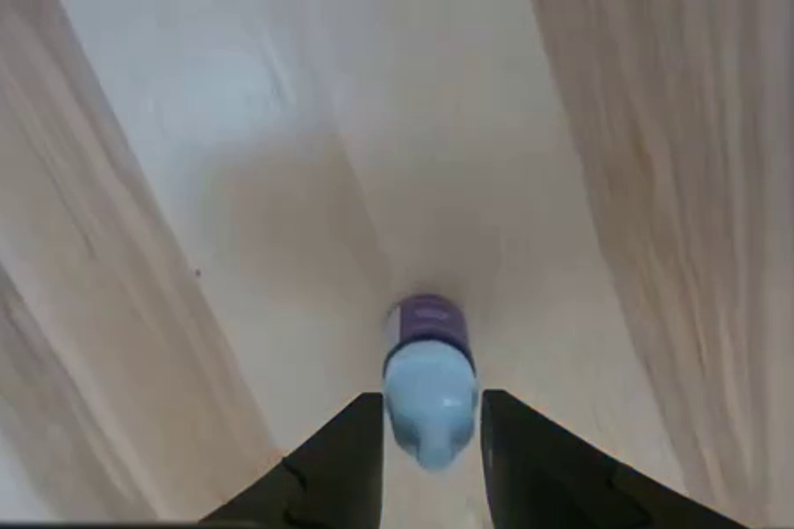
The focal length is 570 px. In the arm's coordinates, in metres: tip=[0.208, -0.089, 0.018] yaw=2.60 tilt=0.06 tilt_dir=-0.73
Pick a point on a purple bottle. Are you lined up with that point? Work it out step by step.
Purple bottle: pixel (430, 372)
Where the gripper would land: (437, 419)
Gap right in the image ≈ -0.002 m
Gap up in the image ≈ 0.011 m
Image right, in the arm's axes = (cos(yaw), sin(yaw)) = (cos(2.60), sin(2.60)) = (-0.857, 0.516)
Image up, in the arm's axes = (-sin(yaw), cos(yaw)) = (-0.516, -0.857)
Move = gap right · image right + gap up · image up = -0.002 · (-0.857, 0.516) + 0.011 · (-0.516, -0.857) = (-0.004, -0.010) m
Target = tip + move = (0.208, -0.089) + (-0.004, -0.010) = (0.204, -0.099) m
Distance to move = √((-0.004)² + (-0.010)²) = 0.011 m
Lined up (within 0.02 m)? 0.011 < 0.02, so yes
